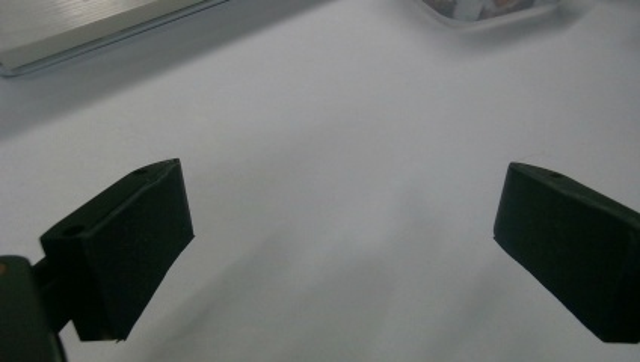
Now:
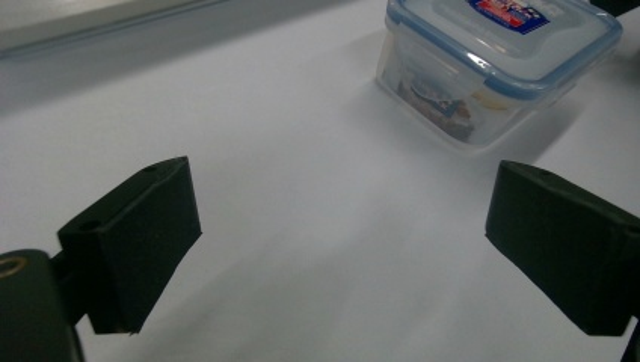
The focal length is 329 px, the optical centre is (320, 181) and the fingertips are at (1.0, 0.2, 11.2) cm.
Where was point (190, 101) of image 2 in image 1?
[200, 105]
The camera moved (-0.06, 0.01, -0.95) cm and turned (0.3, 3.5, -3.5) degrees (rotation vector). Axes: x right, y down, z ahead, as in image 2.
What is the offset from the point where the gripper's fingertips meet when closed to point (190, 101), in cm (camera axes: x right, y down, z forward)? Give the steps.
Same point in image 1: (200, 105)
Lens distortion: small
Corrected for the turn = (200, 105) rotated by (-0.3, -3.5, 3.5) degrees = (182, 97)
Shift in x = 182 - 190 = -8 px, too small to triangulate
Estimated depth ≈ 17.2 cm
Right of the camera = (x - centre x) × depth / focal length = (190 - 320) × 17.2 / 329 = -6.8 cm
Down from the camera = (y - centre y) × depth / focal length = (101 - 181) × 17.2 / 329 = -4.2 cm
Offset = (right, down, depth) - fingertips = (-6.8, -4.2, 17.2) - (1.0, 0.2, 11.2) = (-7.8, -4.4, 6.0) cm
Between the fingers? no
